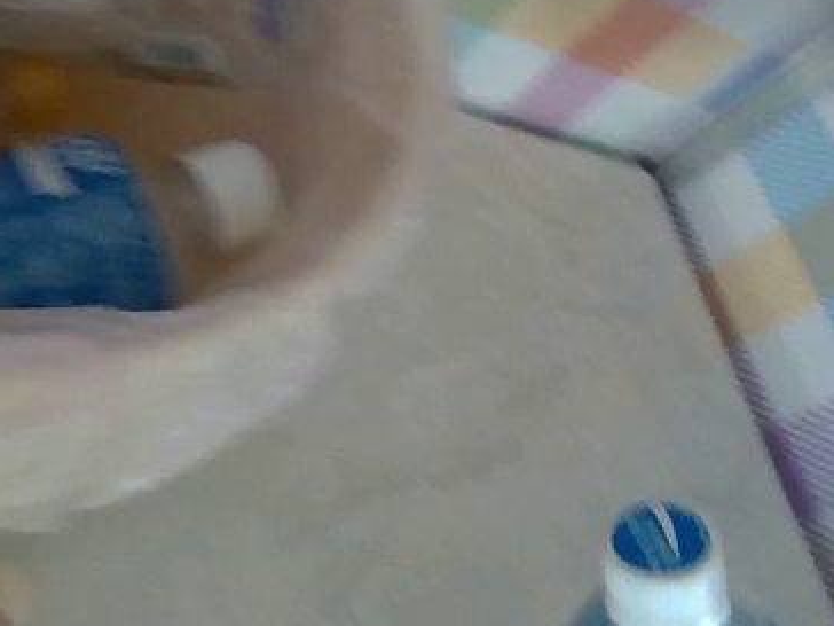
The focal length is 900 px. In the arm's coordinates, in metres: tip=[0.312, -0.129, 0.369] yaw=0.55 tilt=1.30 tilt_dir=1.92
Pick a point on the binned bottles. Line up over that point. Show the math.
Binned bottles: pixel (33, 221)
Going straight down, the gripper lands: below the image
Gap right in the image: about -0.030 m
Gap up in the image: about 0.105 m
Image right, in the arm's axes = (cos(yaw), sin(yaw)) = (cos(0.55), sin(0.55)) = (0.853, 0.523)
Image up, in the arm's axes = (-sin(yaw), cos(yaw)) = (-0.523, 0.853)
Move = gap right * image right + gap up * image up = -0.030 * (0.853, 0.523) + 0.105 * (-0.523, 0.853) = (-0.081, 0.074) m
Goal = tip + move = (0.312, -0.129) + (-0.081, 0.074) = (0.231, -0.055) m
Length of the move = sqrt((-0.081)^2 + 0.074^2) = 0.110 m
Lined up already (within 0.02 m)? 0.110 >= 0.02, so no
